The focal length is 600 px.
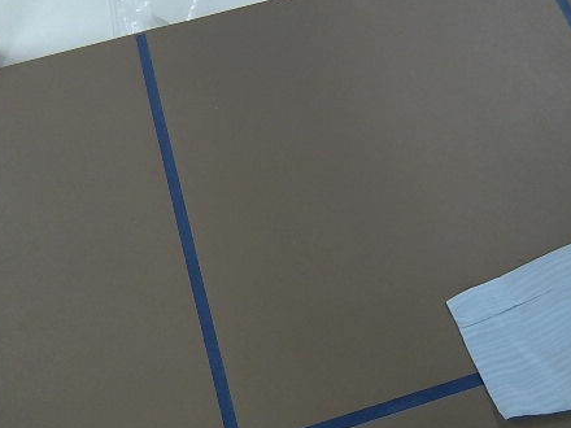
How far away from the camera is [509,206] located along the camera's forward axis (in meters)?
0.500

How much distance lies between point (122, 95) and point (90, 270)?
0.170 metres

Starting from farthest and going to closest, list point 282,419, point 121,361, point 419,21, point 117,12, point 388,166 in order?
point 117,12
point 419,21
point 388,166
point 121,361
point 282,419

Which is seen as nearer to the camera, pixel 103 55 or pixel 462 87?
pixel 462 87

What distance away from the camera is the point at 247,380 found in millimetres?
463

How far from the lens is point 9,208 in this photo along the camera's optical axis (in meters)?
0.542

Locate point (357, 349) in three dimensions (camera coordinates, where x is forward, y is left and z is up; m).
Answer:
(0.464, -0.056, -0.106)

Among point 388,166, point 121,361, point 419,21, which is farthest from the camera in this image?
point 419,21

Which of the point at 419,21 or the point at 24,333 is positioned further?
the point at 419,21

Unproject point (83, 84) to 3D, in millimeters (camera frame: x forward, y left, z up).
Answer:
(587, 187, 120)

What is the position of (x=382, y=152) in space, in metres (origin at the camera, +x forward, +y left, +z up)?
(0.531, -0.085, 0.054)

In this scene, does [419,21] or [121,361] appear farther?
[419,21]

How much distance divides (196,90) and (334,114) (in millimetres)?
130

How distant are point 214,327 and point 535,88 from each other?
356 mm

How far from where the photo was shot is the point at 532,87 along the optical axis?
54.4cm

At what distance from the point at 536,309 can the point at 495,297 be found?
3.4 centimetres

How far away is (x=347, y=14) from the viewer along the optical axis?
594 millimetres

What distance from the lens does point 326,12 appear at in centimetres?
59.6

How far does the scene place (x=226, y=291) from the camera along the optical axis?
1.619ft

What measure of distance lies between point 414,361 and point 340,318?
0.067 metres

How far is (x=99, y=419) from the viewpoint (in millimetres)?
462

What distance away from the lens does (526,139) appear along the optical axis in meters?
0.523

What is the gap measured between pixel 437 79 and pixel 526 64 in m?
0.085
